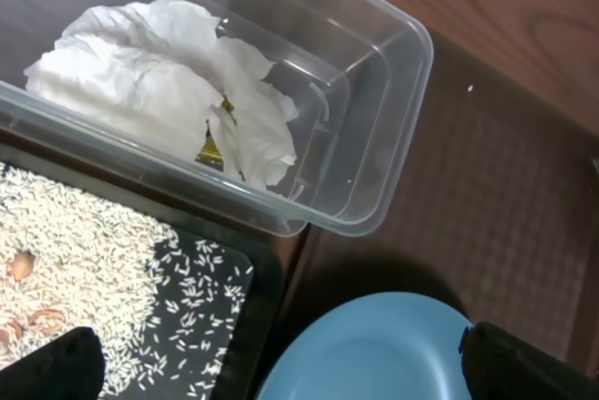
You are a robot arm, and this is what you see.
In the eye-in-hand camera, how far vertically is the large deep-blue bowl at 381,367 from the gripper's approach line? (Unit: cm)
down by 18.4
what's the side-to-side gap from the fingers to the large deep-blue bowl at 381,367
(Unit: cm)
right by 7.8
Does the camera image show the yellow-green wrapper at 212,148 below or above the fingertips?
above
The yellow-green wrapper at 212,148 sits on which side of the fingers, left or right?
left
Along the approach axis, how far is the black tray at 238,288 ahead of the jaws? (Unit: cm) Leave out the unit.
16.8
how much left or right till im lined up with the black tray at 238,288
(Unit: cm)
left by 2.9
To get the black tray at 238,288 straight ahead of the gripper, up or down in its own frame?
down
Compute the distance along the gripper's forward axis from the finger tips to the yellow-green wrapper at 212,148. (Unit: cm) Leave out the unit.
16.5
